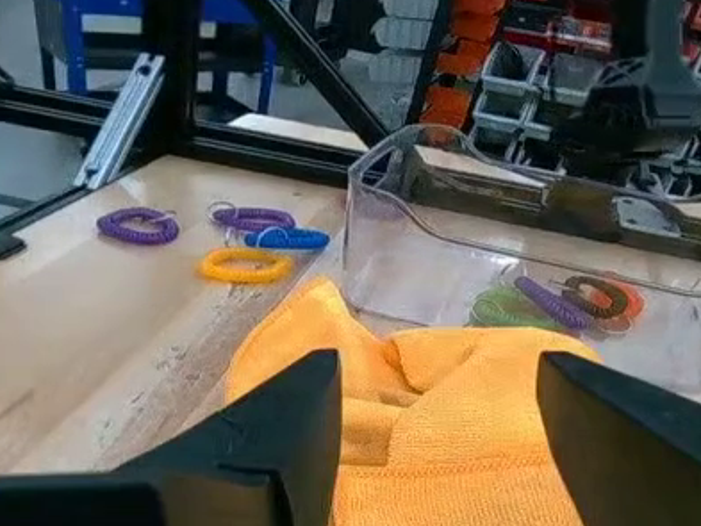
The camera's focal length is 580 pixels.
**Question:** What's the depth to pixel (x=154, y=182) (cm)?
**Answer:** 51 centimeters.

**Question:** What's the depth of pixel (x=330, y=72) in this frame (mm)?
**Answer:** 490 millimeters.

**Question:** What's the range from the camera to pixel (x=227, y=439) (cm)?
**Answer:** 7 centimeters.

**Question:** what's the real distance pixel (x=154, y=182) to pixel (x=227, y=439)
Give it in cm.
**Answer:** 48 centimeters.

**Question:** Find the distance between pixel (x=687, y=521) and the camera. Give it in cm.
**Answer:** 6 centimeters.

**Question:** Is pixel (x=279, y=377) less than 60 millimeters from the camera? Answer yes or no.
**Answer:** No.

